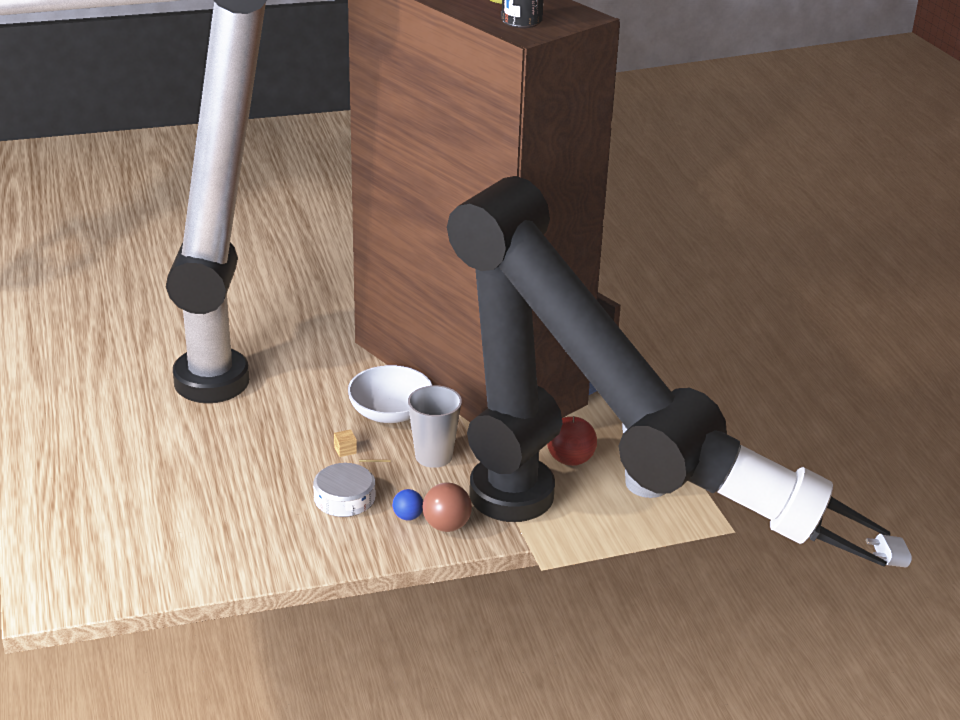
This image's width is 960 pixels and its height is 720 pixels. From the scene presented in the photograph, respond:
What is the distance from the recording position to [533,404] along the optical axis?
203.6cm

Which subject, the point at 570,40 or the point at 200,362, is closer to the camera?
the point at 570,40

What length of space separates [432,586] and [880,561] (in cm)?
141.0

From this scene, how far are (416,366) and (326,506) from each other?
13.38 inches

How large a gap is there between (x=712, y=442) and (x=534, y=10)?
1.980 feet

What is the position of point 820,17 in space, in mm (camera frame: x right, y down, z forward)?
(1211, -1218, 5423)

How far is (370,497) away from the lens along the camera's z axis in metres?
2.103

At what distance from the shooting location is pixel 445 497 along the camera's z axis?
2.041 meters

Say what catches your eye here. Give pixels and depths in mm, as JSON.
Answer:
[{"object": "bowl", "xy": [385, 392], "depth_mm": 2339}, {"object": "cube", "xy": [345, 443], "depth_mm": 2202}]

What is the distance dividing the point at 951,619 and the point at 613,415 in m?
1.086

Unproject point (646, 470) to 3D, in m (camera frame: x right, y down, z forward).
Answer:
(0.194, 0.129, 1.781)

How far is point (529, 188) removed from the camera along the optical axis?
1925 millimetres

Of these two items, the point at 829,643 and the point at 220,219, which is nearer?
the point at 220,219

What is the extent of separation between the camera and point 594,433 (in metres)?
2.190

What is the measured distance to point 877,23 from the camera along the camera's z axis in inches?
217.82

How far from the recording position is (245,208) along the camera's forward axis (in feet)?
9.296

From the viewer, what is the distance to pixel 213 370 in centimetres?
230.6

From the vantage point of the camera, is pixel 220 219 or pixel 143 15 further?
pixel 143 15
